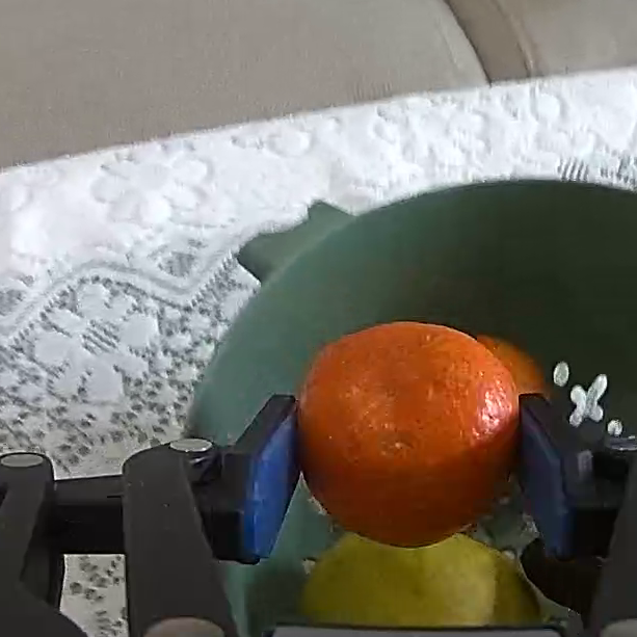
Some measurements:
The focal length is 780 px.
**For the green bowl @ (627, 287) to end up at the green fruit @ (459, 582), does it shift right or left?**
left

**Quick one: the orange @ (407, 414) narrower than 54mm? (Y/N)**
Y

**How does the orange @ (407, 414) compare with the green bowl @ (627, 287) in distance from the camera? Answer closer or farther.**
closer

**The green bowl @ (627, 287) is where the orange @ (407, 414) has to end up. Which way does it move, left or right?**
right

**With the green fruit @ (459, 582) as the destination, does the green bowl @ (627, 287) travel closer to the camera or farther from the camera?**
closer

